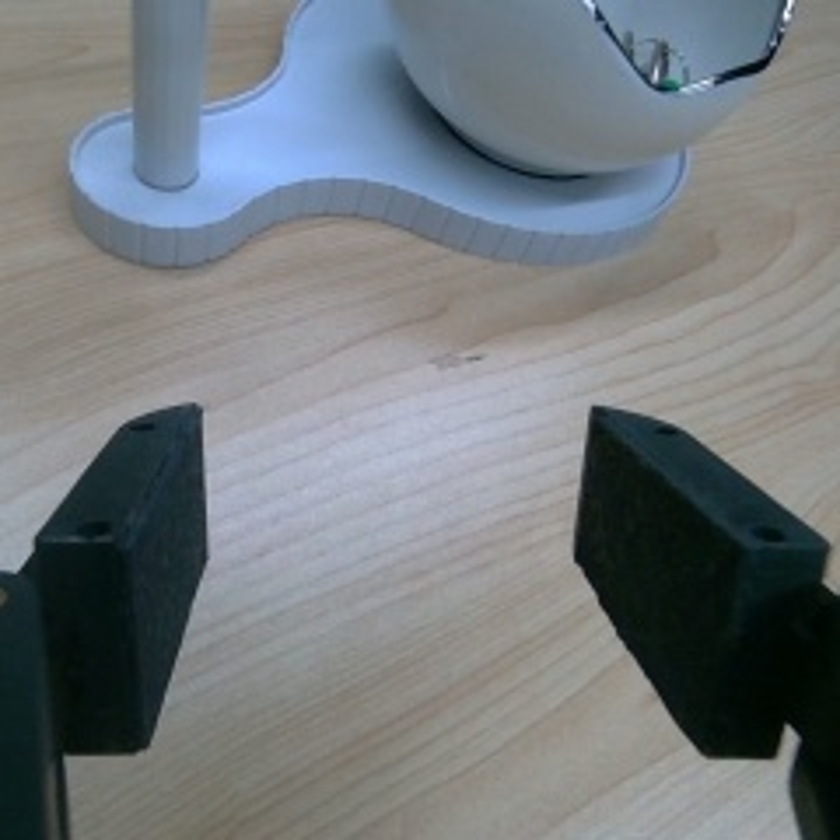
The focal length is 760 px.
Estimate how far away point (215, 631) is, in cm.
17.7
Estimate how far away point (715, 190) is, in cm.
31.9
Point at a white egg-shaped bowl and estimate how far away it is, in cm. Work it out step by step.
Position in the image: (530, 68)
Endpoints: (418, 87), (750, 87)
Size in the image = 750 - 418 = 332 px
Physical size ≈ 10.1 cm
Distance from the camera = focal length × physical size / size in the image = 760 × 10.1 / 332 = 23.1 cm
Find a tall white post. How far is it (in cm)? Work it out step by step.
Position in the image: (169, 152)
Endpoints: (134, 94), (201, 94)
Size in the image = 201 - 134 = 67 px
Physical size ≈ 1.8 cm
Distance from the camera = focal length × physical size / size in the image = 760 × 1.8 / 67 = 20.4 cm
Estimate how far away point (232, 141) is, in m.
0.252
